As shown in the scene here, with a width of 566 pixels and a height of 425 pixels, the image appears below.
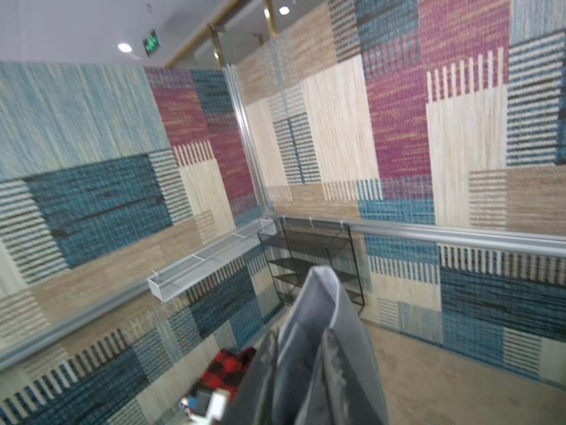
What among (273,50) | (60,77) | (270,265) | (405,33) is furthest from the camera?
(270,265)

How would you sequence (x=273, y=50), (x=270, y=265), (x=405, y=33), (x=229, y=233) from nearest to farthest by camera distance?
(x=405, y=33) → (x=273, y=50) → (x=229, y=233) → (x=270, y=265)

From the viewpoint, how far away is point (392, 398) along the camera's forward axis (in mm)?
609

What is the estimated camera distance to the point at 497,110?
1.442 feet

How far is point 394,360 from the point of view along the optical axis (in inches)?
27.51

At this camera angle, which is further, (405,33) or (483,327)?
(483,327)

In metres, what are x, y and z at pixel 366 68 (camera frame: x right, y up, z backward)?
(0.207, 0.330, -0.569)

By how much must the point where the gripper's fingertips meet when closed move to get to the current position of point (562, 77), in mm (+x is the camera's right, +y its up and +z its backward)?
(470, 265, -274)

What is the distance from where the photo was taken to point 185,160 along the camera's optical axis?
2.632 ft

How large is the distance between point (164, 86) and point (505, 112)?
0.87m

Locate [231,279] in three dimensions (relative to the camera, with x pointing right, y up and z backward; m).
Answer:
(-0.194, -0.242, -0.945)

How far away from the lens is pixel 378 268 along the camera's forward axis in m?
0.78

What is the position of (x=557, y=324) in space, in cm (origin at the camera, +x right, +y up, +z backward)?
(62.7, -24.0, -50.1)

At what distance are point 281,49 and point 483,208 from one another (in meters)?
0.68

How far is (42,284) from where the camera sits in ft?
1.93

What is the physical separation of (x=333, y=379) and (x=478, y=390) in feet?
2.54

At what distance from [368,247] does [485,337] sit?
0.38 metres

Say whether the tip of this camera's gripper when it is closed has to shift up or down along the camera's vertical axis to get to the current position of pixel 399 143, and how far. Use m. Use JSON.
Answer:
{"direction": "up", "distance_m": 0.214}

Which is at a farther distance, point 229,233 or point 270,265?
point 270,265

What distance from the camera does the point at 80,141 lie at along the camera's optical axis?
61.9 cm

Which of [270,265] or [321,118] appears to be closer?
[321,118]

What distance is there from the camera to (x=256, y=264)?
1028 millimetres

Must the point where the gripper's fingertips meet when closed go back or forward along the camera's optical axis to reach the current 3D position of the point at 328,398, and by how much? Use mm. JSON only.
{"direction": "back", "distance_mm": 19}

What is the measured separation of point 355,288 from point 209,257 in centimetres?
52.5

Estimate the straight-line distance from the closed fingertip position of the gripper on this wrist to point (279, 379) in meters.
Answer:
0.01

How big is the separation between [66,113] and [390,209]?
852 millimetres

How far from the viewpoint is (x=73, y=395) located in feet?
2.08
